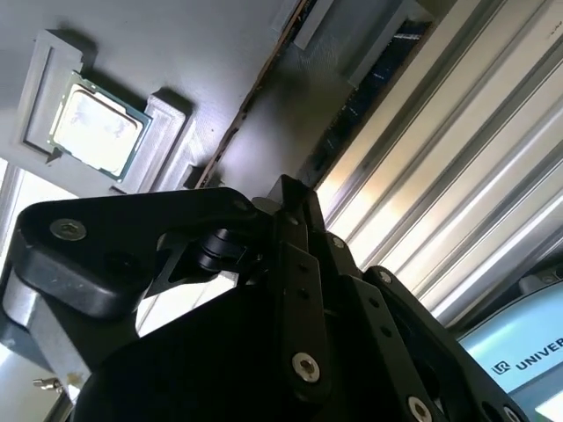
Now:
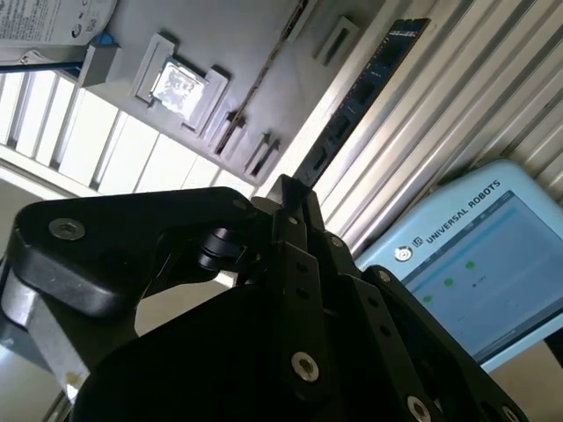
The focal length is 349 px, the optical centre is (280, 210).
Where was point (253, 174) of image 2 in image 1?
hidden
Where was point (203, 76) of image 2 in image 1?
[141, 108]
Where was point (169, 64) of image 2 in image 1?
[75, 88]
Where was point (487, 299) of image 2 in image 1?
out of view
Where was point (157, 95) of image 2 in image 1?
[62, 141]
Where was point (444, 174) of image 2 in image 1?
[540, 256]
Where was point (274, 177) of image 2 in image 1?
hidden
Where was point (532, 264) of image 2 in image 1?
out of view
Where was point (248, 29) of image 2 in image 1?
[221, 23]
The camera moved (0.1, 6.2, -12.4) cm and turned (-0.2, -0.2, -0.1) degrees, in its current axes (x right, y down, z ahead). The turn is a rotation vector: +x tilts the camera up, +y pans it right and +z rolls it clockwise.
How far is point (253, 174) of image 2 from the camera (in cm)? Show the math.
Match in image 1: hidden, so can't triangulate
Depth ≈ 30.6 cm
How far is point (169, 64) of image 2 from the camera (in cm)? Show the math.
Match in image 1: (75, 88)
Lens distortion: small
Corrected for the turn = (75, 88) rotated by (0.2, 0.2, 0.1) degrees = (77, 87)
Disparity in x = 77 - 169 = -92 px
Pixels from centre = 77 - 280 = -203 px
Depth = (focal length · move right - pixels from centre · move ahead) / disparity = (349 · 0.1 - (-203) · (-12.4)) / (-92) = (34.9 - 2517.2) / (-92) = -2482.3 / (-92) = 27.0 cm
